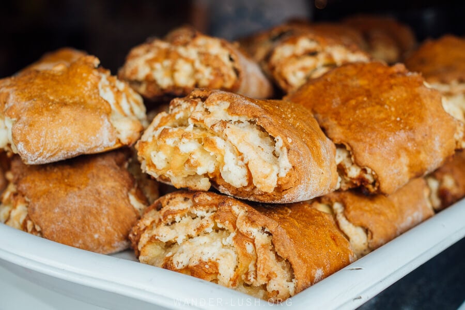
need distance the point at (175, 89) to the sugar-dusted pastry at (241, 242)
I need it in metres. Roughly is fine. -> 0.12 metres
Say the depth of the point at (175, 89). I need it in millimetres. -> 392 millimetres
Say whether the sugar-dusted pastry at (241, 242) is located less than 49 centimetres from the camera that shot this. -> yes
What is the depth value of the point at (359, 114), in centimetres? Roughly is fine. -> 36 centimetres
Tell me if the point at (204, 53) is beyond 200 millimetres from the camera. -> yes
